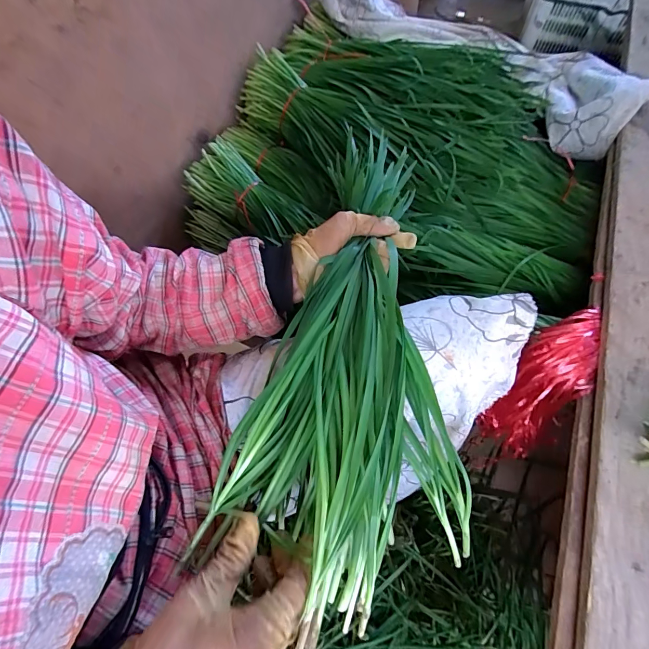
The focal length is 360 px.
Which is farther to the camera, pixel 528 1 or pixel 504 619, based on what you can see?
pixel 528 1

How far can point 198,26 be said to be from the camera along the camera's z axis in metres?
0.590

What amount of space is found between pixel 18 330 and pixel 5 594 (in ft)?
0.405

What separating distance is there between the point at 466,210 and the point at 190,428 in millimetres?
507

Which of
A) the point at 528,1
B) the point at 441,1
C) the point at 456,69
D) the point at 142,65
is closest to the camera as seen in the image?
the point at 142,65

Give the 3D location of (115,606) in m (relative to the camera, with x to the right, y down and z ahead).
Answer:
(-0.143, 0.193, 0.233)

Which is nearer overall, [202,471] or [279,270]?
[202,471]

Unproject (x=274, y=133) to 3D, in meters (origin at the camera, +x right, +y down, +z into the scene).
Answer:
(-0.096, -0.357, 0.700)

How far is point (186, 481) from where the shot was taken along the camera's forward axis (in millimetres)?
301

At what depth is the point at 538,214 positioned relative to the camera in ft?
1.937

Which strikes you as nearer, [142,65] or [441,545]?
[142,65]

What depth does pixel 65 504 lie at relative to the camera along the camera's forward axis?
0.198 metres

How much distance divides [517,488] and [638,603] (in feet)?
1.386

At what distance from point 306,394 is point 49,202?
0.704ft

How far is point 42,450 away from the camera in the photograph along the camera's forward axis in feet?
0.624

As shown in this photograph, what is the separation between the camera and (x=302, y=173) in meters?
0.668

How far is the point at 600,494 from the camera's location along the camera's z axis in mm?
327

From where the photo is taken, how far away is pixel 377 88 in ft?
2.124

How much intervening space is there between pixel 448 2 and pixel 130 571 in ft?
7.000

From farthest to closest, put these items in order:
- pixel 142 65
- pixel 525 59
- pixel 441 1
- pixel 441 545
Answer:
pixel 441 1, pixel 525 59, pixel 441 545, pixel 142 65

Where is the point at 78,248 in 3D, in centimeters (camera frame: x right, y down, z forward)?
(-14.5, -4.4, 21.1)

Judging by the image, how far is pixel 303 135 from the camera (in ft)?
2.139

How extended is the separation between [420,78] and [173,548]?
738 mm
